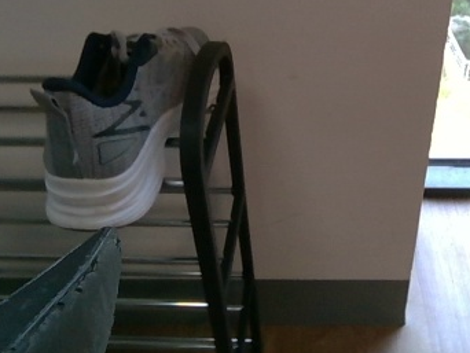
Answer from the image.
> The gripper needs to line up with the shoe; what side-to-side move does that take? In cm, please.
Left: 14.8cm.
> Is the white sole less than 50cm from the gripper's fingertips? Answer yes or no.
Yes.
